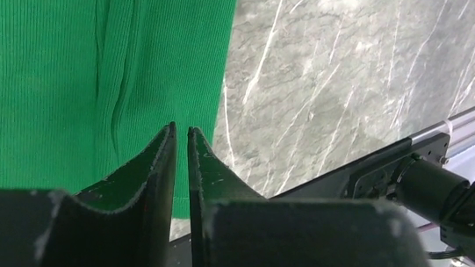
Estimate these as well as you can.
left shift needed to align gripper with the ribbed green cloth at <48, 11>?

yes

